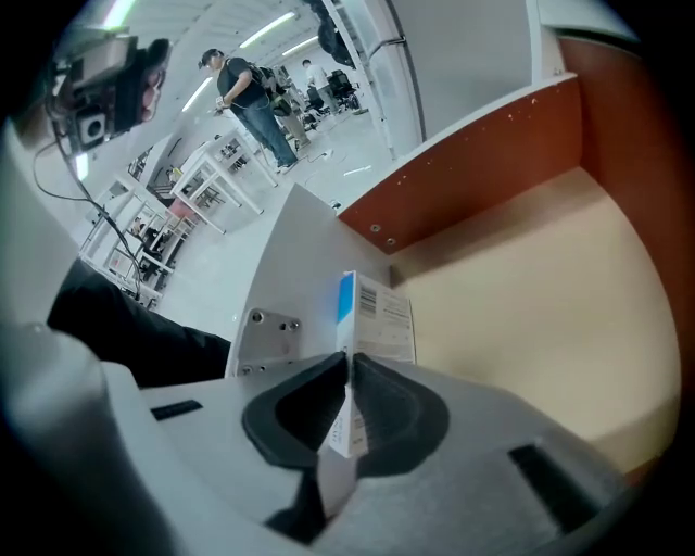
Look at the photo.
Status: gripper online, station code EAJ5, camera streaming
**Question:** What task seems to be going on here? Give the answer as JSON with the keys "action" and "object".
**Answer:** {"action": "gripping", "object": "small white and blue box"}

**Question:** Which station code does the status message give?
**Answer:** EAJ5

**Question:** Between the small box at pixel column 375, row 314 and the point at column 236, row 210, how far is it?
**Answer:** 260.1 cm

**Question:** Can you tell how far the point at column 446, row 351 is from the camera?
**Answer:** Close to 12.9 cm.

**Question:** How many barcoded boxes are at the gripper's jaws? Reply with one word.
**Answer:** One

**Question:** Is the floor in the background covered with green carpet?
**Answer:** No, it's a pale floor.

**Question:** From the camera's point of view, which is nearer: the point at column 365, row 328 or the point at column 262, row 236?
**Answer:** The point at column 365, row 328.

